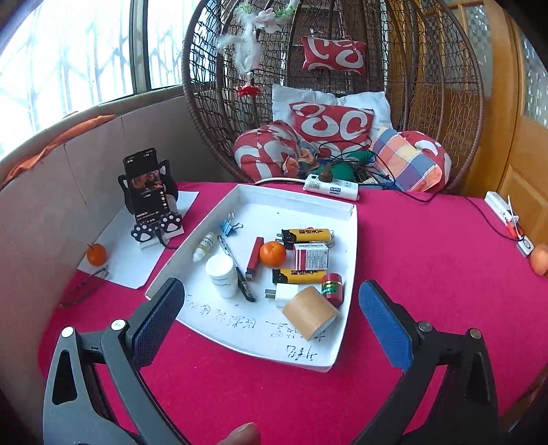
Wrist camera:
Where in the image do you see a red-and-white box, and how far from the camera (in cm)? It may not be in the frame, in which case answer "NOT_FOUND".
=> (311,258), 29.7 cm
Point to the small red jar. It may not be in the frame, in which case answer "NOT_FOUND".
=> (332,288)
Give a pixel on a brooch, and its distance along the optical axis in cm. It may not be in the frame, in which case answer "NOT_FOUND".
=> NOT_FOUND
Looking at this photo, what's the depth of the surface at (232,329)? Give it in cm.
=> 24.6
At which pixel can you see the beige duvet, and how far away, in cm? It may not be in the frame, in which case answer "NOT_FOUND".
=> NOT_FOUND
